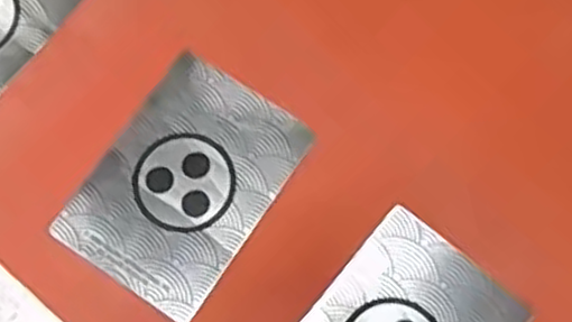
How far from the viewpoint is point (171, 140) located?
302 mm

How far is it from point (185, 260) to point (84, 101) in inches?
2.91

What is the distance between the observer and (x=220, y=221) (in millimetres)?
294

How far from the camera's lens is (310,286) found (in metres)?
0.288

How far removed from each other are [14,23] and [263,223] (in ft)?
0.414

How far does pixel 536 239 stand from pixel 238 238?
10.7 centimetres

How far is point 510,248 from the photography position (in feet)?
0.953

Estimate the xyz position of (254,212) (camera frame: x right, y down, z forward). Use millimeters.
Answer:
(-12, 19, 296)

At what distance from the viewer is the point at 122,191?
11.70 inches

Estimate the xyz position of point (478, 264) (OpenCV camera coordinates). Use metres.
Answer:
(0.069, 0.037, 0.291)

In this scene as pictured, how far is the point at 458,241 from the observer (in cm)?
29.3

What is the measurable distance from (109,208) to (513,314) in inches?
5.93

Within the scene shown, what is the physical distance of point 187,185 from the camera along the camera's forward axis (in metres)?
0.298

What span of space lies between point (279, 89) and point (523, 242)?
0.350 ft

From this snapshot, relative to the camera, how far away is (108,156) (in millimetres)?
301

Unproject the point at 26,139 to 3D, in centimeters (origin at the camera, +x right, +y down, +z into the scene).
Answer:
(-9.9, -0.8, 30.4)

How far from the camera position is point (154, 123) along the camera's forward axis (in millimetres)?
304
